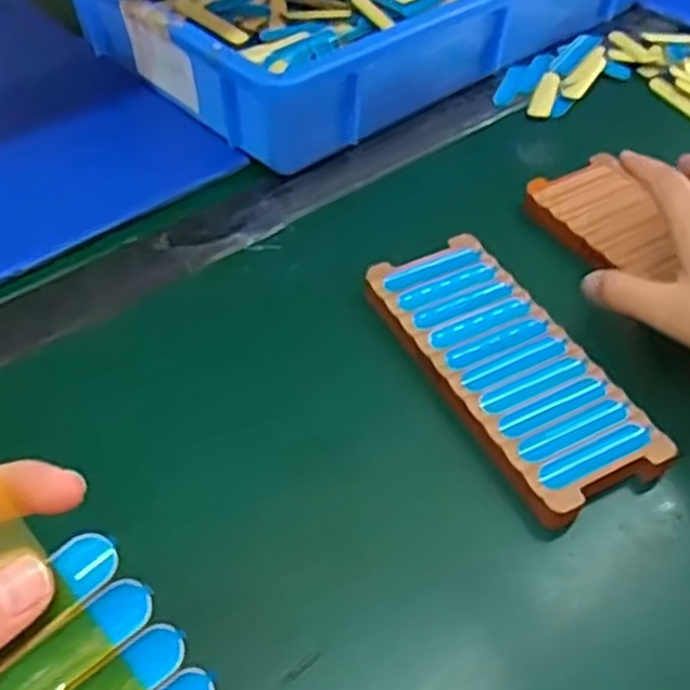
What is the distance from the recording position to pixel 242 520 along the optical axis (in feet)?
1.218

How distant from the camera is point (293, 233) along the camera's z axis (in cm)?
49.7

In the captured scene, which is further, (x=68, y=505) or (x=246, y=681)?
(x=246, y=681)

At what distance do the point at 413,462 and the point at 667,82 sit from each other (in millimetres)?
408

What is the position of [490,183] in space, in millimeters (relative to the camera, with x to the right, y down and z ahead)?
(100, -110, 546)

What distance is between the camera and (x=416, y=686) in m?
0.321

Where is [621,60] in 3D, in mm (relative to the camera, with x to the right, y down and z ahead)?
(226, -234, 655)

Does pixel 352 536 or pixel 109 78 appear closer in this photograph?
pixel 352 536

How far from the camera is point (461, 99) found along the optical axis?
60.4cm

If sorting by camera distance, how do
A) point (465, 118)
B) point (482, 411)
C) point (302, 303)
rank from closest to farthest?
point (482, 411) → point (302, 303) → point (465, 118)

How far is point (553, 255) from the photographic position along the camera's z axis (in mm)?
498

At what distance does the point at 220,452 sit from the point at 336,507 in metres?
0.063

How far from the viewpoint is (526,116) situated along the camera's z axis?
0.596m

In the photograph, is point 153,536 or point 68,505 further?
point 153,536

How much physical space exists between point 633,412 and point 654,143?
0.899 ft

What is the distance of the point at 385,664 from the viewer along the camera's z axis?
1.068 ft

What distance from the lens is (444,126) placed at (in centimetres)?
58.0

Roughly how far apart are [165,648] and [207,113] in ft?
1.393

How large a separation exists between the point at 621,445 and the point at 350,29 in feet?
1.443

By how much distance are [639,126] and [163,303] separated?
38.0cm

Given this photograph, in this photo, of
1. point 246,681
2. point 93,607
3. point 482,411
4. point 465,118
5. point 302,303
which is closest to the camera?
point 93,607

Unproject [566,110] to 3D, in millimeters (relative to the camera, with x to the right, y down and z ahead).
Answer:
(166, -176, 599)

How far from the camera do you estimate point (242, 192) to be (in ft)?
1.721
